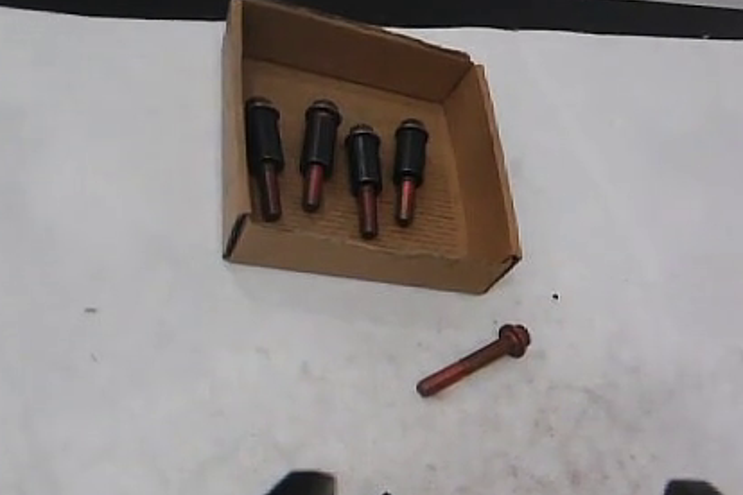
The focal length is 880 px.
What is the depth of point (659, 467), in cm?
50.5
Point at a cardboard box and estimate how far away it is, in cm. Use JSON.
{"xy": [293, 56], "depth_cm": 52.7}
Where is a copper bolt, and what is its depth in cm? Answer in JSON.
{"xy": [512, 343], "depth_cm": 48.6}
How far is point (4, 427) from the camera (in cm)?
36.0
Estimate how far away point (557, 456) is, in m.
0.476
